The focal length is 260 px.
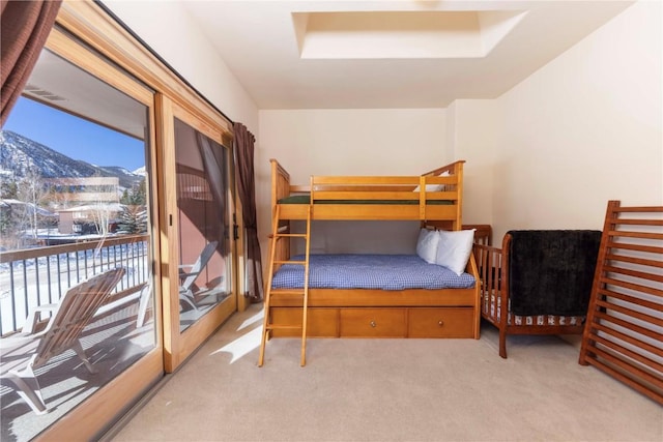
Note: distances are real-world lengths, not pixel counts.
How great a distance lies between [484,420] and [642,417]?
905mm

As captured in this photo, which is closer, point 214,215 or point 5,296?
point 5,296

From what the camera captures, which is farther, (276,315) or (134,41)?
(276,315)

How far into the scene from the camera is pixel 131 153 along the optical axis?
161 cm

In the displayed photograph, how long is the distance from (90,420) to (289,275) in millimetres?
1436

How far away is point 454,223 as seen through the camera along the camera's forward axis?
2607 millimetres

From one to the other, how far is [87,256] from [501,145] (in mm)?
4068

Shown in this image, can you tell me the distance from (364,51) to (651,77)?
200cm

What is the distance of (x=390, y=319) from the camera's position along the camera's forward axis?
2.33 meters

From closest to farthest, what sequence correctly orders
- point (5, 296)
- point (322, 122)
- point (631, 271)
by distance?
1. point (5, 296)
2. point (631, 271)
3. point (322, 122)

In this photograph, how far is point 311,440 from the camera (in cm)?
132

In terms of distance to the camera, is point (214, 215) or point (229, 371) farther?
point (214, 215)

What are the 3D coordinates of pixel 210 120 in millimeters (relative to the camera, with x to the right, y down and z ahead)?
(-1078, -897, 2285)

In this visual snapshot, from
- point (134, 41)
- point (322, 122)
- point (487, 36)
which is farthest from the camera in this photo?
point (322, 122)

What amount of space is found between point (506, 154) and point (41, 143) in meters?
3.99

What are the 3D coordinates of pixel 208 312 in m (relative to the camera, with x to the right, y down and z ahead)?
(-1.12, 0.83, 2.33)

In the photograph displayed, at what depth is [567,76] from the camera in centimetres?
228

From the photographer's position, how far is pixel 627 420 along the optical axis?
56.2 inches

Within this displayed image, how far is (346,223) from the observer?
360 cm

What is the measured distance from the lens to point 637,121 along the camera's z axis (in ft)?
5.75

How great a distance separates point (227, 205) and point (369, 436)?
7.76 feet

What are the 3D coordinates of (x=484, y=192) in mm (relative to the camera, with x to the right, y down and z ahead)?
(2029, -385, 3398)

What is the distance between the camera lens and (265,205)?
3.59 meters
